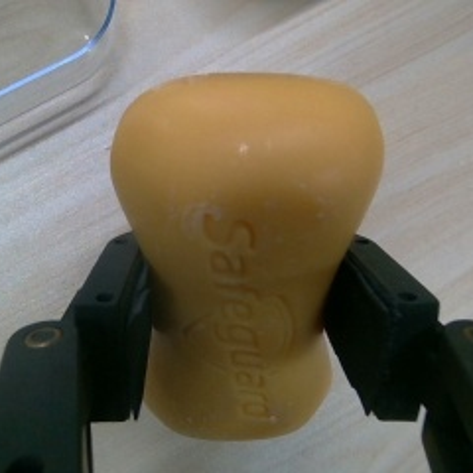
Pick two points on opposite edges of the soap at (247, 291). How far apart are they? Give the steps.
Physical size: about 7.5 cm
Opposite edges: (247, 73), (247, 438)
Size in the image = 438 - 73 = 365 px
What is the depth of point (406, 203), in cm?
16.5
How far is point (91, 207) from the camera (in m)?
0.14
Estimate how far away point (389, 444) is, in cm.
16.2
